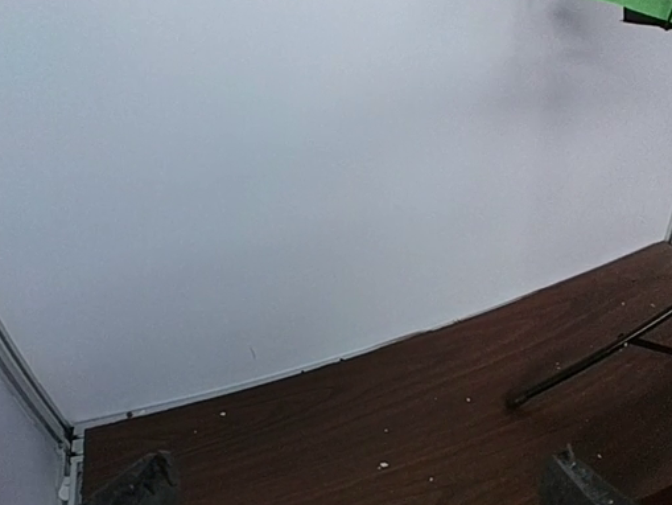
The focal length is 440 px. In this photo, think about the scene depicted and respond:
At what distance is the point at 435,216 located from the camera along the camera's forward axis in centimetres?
55.2

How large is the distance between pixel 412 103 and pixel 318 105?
0.355 feet

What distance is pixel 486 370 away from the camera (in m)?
0.55

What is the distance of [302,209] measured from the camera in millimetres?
493

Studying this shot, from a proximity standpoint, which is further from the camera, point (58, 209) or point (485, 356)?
point (485, 356)

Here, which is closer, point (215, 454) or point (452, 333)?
point (215, 454)

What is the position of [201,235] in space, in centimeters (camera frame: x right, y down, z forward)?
(-14.7, -1.8, 46.9)

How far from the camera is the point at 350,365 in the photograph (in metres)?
0.58

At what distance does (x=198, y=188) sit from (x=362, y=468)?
0.35 meters

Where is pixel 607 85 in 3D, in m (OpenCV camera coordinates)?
(0.402, -0.251, 0.542)

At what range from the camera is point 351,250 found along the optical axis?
0.54 m

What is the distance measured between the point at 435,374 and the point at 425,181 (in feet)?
0.81

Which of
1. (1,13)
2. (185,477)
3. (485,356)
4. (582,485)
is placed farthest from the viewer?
(485,356)

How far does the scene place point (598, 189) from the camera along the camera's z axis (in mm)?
632

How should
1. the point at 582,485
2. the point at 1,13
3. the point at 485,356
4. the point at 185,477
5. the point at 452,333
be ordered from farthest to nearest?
1. the point at 452,333
2. the point at 485,356
3. the point at 185,477
4. the point at 1,13
5. the point at 582,485

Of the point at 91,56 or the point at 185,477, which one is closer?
the point at 91,56

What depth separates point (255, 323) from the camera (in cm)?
54.3

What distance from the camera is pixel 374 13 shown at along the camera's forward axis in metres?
0.41

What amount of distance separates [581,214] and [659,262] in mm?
243

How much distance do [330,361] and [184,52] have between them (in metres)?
0.43

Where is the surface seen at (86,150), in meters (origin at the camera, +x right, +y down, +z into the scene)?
(-0.248, -0.101, 0.387)

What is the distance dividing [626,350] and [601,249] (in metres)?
0.23

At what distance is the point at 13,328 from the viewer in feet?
1.44
